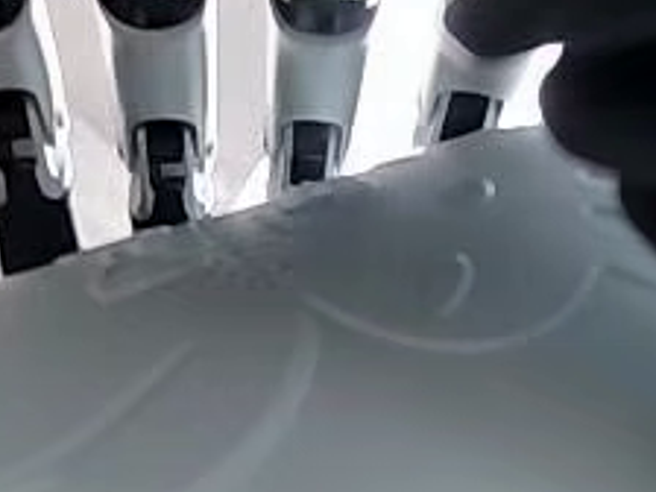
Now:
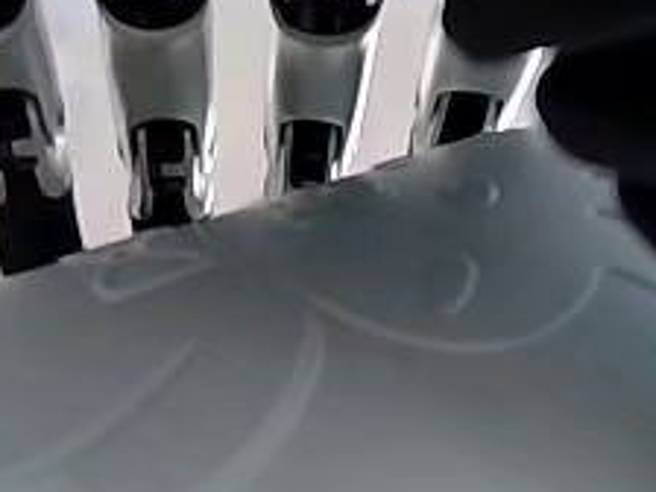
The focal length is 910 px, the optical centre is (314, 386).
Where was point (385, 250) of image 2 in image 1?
moved
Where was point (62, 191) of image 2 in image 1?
on the gripper
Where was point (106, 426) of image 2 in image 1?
moved
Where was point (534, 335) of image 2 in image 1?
moved
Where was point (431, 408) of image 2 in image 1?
moved
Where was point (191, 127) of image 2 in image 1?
on the gripper
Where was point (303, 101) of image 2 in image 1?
on the gripper
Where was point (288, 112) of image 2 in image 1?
on the gripper
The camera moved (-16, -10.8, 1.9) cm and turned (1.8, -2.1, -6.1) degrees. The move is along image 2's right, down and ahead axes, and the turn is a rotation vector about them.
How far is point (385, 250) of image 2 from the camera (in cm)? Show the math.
Same point in image 1: it moved, so can't triangulate
Depth by eye ≈ 10.4 cm
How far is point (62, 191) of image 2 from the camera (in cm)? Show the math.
Same point in image 1: it moves with the camera, so can't triangulate
Depth by eye ≈ 15.3 cm
